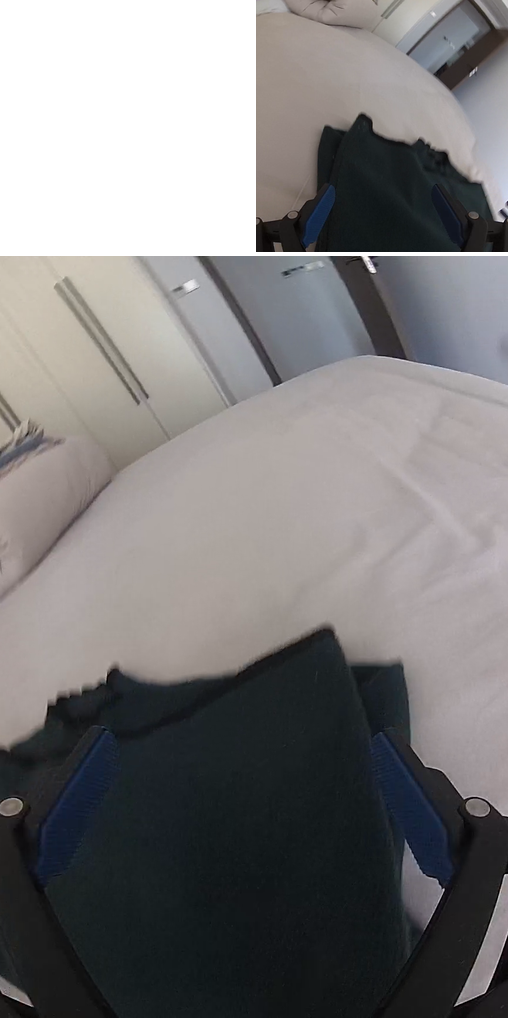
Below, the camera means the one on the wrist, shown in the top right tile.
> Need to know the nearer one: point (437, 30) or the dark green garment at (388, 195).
dark green garment at (388, 195)
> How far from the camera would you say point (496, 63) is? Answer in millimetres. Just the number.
1506
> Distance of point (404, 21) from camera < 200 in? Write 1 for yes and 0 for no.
1
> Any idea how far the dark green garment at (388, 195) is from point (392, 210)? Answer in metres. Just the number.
0.018
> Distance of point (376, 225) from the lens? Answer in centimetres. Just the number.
12.3
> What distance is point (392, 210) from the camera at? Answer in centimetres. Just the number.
13.9
